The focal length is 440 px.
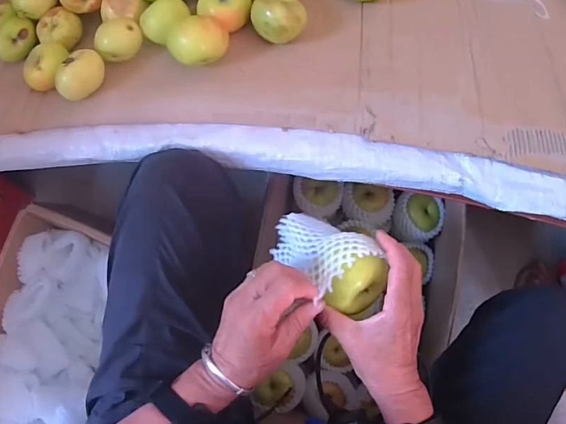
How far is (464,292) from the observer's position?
77.9 centimetres

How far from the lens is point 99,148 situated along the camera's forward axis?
460 mm

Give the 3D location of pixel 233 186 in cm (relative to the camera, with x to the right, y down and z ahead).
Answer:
(-5.2, -2.8, 46.6)

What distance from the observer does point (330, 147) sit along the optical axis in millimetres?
442

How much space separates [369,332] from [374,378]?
0.041 meters

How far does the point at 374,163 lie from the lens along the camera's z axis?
43.6 centimetres

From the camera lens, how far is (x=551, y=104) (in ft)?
1.454

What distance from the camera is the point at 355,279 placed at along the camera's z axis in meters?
0.361

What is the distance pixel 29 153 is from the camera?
46.9 cm

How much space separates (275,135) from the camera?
17.62 inches

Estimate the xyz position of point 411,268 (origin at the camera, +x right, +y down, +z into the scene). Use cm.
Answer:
(11.1, 4.6, 36.6)

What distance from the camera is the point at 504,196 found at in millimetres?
416

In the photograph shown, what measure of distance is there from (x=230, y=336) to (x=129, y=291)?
117mm

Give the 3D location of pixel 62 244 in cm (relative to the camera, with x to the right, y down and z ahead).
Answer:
(-33.7, 3.8, 61.2)
